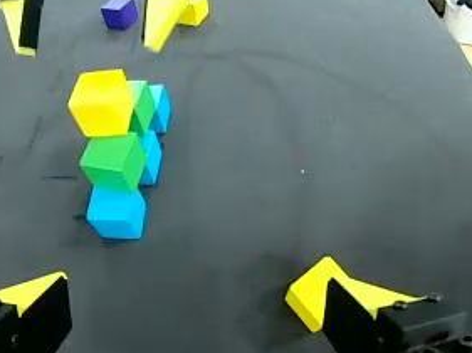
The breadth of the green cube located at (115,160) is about 0.041 m.
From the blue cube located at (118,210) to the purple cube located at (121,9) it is 0.264 m.
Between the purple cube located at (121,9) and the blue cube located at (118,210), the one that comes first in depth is the blue cube.
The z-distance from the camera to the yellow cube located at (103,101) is 0.203 m.
